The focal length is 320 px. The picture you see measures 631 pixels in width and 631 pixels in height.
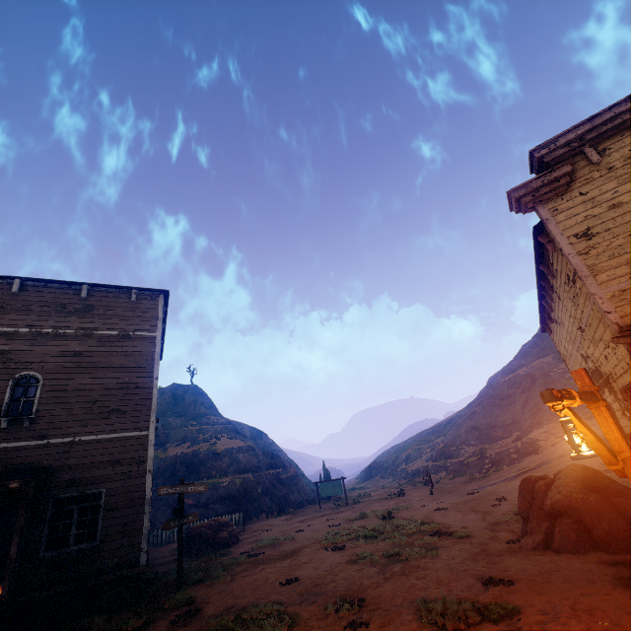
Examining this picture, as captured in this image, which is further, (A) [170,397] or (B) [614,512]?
(A) [170,397]

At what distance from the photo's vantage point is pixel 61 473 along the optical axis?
10094 millimetres

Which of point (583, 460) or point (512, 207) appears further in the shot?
point (583, 460)

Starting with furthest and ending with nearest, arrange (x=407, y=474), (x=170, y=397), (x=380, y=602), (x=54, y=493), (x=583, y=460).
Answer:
(x=170, y=397)
(x=407, y=474)
(x=583, y=460)
(x=54, y=493)
(x=380, y=602)

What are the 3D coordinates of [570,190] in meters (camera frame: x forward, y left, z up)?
(7.41, -5.98, 2.93)

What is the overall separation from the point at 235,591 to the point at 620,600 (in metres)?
9.14

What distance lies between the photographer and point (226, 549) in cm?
1562

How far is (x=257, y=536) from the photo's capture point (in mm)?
18500

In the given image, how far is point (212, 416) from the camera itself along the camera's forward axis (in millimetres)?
50469

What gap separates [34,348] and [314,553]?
13.0 metres

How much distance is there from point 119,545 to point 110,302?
29.0 feet

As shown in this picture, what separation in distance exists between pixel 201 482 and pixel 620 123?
33037 millimetres

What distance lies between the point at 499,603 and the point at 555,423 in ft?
98.6

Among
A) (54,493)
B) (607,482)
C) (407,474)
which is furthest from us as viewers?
(407,474)

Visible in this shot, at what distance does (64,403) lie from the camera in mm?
11000

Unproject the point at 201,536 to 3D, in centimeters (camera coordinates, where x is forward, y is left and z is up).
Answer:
(1672, 603, -1173)

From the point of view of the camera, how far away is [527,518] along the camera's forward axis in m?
9.62

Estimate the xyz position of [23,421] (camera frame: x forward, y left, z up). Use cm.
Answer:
(1031, 956, -346)

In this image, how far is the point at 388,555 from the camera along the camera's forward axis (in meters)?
10.2

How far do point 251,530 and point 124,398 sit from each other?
1515cm

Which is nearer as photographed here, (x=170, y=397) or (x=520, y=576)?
(x=520, y=576)

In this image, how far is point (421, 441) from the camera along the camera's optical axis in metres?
60.4

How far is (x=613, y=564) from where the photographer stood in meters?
6.74
